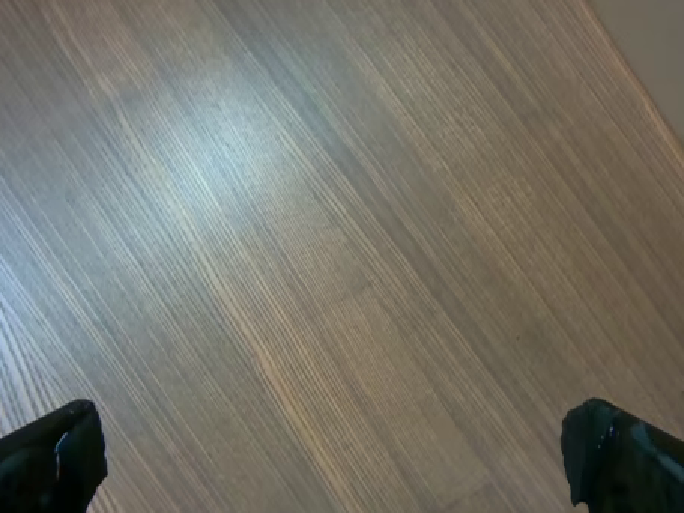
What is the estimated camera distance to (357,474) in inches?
13.23

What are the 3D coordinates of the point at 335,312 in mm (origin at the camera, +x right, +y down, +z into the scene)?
(-4, 40, 349)

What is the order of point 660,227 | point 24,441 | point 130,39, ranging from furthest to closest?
1. point 660,227
2. point 130,39
3. point 24,441

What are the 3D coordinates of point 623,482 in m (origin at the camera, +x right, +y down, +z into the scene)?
(0.047, 0.038, 0.081)

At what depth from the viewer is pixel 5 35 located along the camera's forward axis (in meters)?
0.35

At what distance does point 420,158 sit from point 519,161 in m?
0.08

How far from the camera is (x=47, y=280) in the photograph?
0.33 m

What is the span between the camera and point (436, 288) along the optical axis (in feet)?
1.18

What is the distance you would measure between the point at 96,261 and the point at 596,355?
1.214 ft

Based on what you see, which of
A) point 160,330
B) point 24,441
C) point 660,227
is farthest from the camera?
point 660,227

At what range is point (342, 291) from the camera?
13.85 inches

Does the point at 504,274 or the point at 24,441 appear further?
the point at 504,274

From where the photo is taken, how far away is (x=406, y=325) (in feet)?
1.16

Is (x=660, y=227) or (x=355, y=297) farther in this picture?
(x=660, y=227)

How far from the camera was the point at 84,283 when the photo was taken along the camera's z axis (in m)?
0.33

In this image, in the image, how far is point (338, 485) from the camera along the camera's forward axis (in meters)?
0.33

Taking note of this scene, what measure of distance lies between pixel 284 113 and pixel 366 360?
0.19m

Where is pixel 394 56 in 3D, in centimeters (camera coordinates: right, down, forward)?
(4.1, -15.7, 38.2)

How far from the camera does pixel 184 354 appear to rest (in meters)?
0.33

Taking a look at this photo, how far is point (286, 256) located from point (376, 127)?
0.396ft

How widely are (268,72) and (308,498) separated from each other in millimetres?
307

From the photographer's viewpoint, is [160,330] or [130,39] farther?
[130,39]

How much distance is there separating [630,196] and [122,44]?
16.15 inches
